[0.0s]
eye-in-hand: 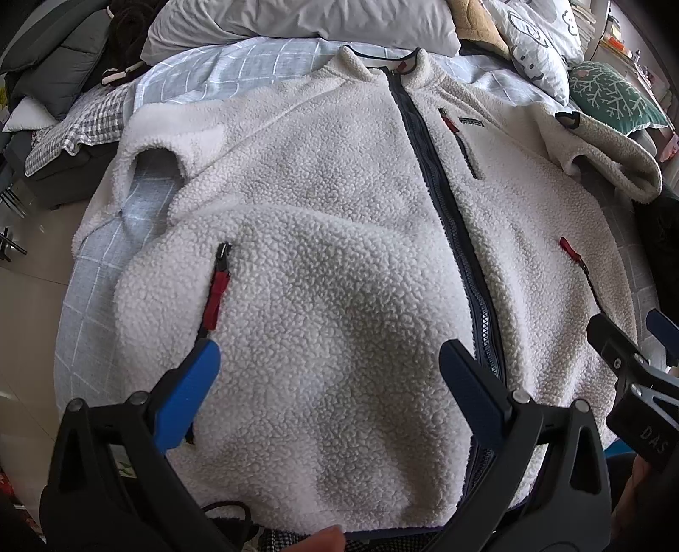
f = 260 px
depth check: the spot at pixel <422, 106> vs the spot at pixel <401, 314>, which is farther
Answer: the spot at pixel <422, 106>
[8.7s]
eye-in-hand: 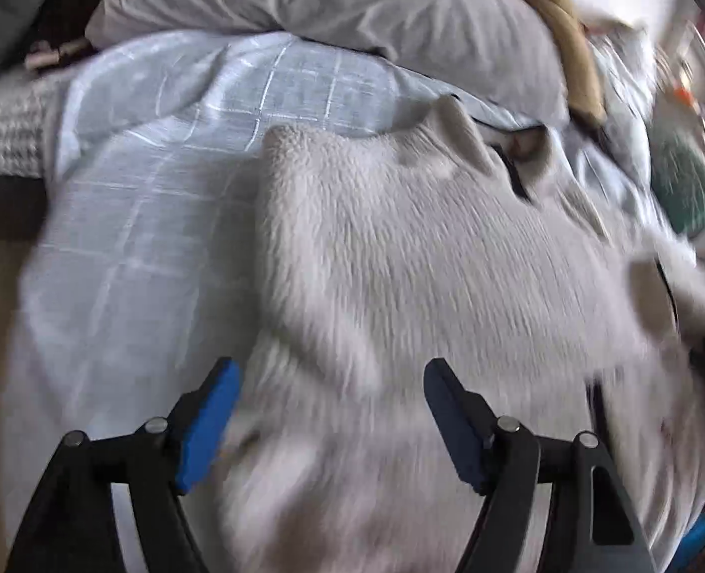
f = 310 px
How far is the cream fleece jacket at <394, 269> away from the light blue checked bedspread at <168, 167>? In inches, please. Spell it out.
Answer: eight inches
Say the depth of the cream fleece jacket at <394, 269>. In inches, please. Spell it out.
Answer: seven inches
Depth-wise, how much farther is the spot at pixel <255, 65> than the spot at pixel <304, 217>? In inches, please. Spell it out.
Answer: three inches
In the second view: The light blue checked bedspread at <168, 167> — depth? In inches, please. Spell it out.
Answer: nine inches
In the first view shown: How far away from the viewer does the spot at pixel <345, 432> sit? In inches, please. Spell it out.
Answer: six inches
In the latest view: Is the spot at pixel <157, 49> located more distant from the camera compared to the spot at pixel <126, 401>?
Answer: yes
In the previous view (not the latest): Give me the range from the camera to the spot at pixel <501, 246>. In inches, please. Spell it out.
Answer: nine inches
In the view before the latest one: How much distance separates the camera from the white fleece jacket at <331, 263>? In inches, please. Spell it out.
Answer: seven inches
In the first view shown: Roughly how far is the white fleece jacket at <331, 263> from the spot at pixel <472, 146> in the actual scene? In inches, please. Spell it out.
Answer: eleven inches
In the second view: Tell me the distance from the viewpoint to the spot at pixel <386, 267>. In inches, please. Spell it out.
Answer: seven inches
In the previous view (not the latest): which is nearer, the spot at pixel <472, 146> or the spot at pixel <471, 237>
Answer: the spot at pixel <471, 237>
